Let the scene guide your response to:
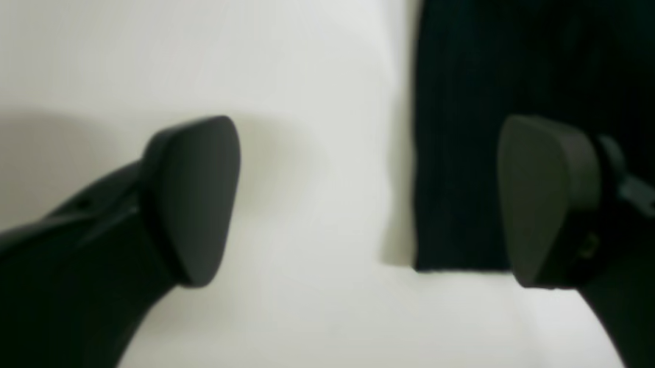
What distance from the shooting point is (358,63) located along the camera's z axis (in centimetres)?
17.7

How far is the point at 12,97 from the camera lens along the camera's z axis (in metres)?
0.194

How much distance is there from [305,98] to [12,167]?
13.3cm

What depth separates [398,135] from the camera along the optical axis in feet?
0.573

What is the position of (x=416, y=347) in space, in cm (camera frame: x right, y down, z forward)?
(3.9, 7.1, 17.3)

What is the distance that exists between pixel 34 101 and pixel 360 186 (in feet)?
0.489

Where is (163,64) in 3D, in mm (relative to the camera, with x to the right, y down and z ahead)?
(-72, -53, 186)

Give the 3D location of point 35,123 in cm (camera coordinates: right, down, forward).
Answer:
(-12.7, -2.7, 19.2)

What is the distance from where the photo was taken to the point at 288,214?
180 millimetres

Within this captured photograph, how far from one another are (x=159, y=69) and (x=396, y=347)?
0.161m

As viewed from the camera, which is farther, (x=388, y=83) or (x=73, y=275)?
(x=388, y=83)

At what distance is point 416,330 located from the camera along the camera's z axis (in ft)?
0.569

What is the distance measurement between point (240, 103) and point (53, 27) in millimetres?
91

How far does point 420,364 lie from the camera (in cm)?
17.3

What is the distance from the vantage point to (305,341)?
0.179 meters

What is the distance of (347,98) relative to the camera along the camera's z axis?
6.98 inches

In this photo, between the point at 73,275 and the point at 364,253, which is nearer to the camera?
the point at 73,275

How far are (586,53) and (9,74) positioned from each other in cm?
24.9

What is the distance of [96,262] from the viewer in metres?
0.070

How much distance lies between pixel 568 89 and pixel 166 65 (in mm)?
172
